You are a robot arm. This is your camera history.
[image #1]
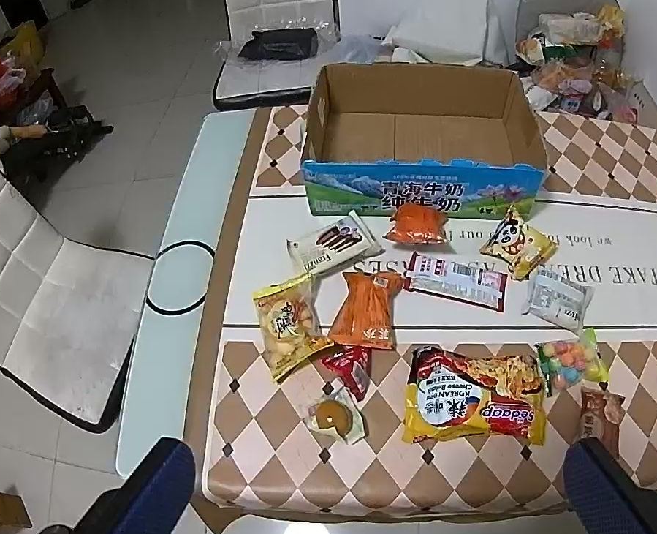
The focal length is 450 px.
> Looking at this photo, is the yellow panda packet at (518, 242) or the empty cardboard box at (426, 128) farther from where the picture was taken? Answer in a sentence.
The empty cardboard box is more distant.
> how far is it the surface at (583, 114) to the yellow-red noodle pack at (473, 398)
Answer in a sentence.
I get 1090 mm.
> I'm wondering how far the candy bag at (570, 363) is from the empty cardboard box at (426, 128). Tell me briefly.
Approximately 453 mm.
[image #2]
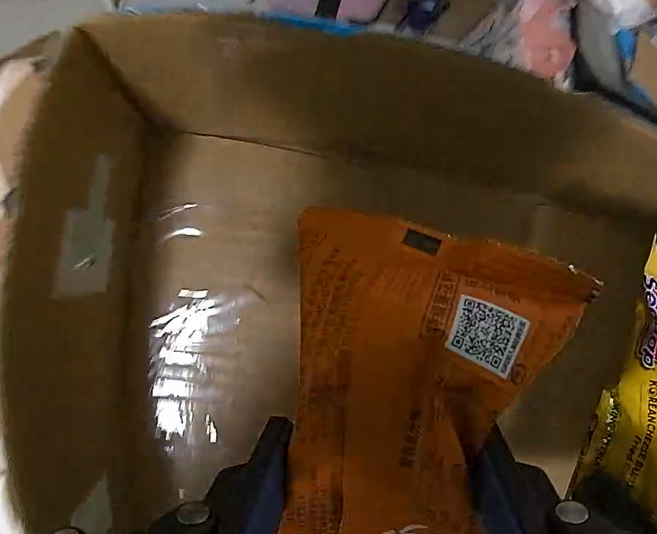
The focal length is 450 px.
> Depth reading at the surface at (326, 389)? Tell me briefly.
Somewhere near 100 mm.
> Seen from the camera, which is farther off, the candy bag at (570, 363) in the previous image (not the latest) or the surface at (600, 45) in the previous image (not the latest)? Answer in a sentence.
The surface at (600, 45) in the previous image (not the latest) is further.
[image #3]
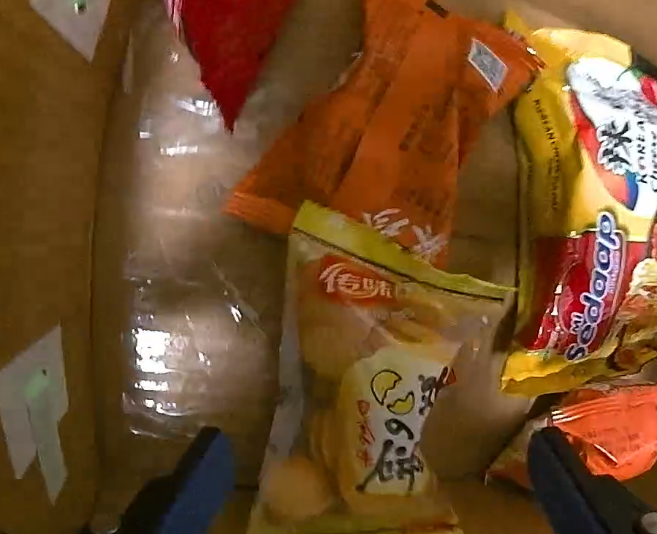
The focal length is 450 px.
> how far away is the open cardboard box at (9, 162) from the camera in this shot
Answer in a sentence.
It's roughly 81 mm from the lens.
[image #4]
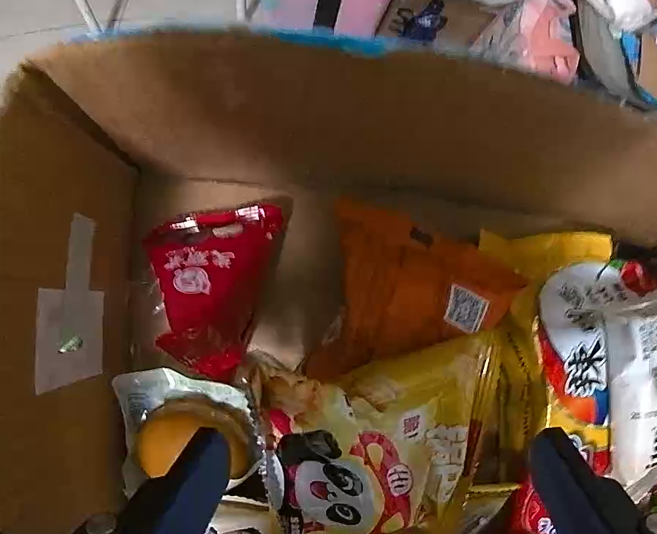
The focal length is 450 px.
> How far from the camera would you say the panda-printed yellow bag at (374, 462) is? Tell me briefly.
Close to 124 mm.
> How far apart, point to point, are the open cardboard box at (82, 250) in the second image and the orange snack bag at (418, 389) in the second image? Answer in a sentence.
My estimate is 130 mm.
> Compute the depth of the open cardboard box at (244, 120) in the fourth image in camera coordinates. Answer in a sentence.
That's 117 mm.
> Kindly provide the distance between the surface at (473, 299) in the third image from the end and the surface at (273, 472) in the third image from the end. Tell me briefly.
About 57 mm.
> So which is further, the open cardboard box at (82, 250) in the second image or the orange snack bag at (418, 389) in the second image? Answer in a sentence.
The open cardboard box is the more distant one.
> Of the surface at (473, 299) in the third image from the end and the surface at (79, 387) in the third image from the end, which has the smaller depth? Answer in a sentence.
It's the surface at (473, 299) in the third image from the end.
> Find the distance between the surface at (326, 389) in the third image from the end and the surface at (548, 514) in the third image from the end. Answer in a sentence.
That's roughly 55 mm.
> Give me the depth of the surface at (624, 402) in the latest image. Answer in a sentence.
Its depth is about 140 mm.
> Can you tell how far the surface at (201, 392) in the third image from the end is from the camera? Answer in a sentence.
That's 197 mm.
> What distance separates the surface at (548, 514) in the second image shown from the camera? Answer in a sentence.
That's 66 mm.
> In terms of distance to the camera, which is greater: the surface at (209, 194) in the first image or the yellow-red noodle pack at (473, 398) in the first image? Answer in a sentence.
The surface at (209, 194) in the first image sits farther back.
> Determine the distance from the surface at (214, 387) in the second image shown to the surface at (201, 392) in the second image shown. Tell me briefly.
Estimated: 7 mm.
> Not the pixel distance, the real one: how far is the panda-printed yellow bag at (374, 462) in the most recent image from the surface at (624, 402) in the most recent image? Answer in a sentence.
They're about 102 mm apart.
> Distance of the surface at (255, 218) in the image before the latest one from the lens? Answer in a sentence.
I'd estimate 139 mm.
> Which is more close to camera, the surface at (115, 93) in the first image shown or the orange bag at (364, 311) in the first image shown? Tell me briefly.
the orange bag at (364, 311) in the first image shown
